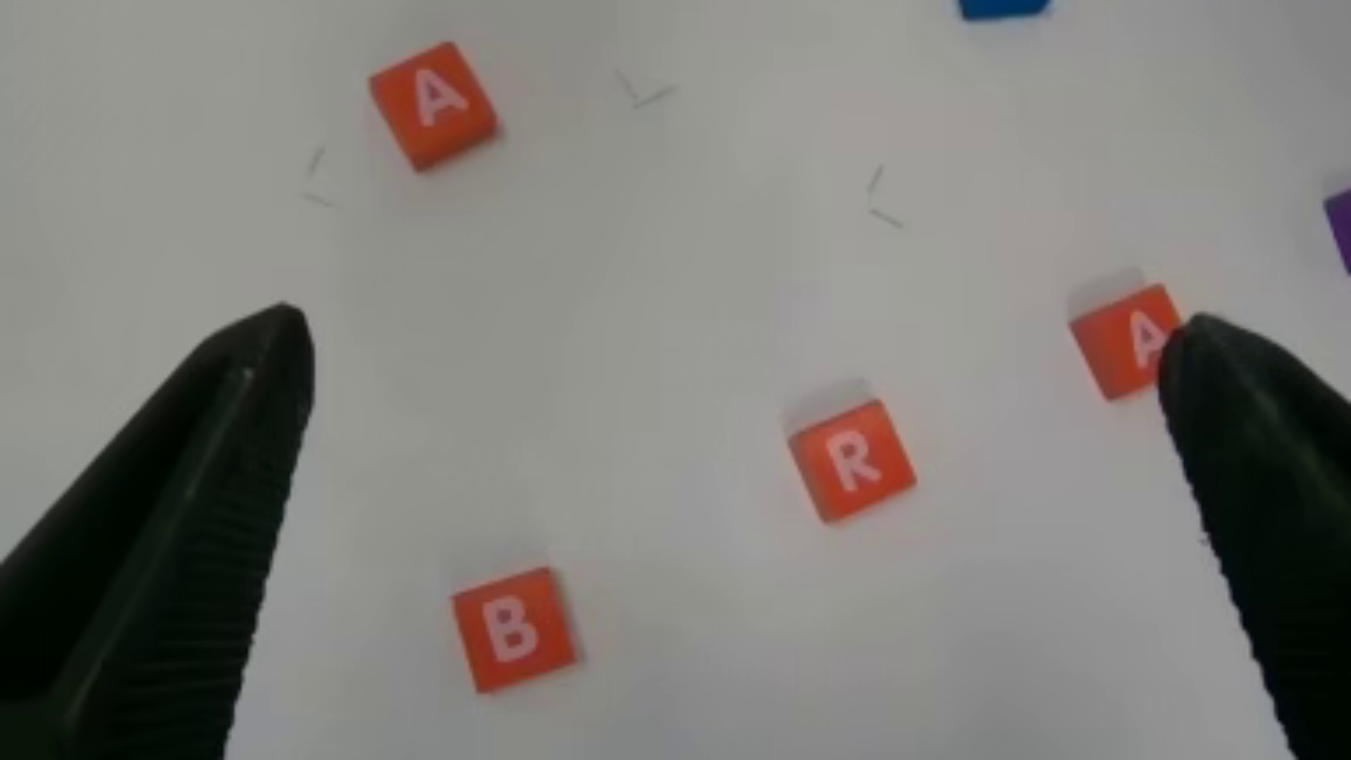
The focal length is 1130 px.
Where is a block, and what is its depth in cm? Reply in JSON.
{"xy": [439, 113], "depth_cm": 35.1}
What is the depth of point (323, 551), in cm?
33.6
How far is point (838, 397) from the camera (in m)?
0.368
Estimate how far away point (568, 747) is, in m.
0.335
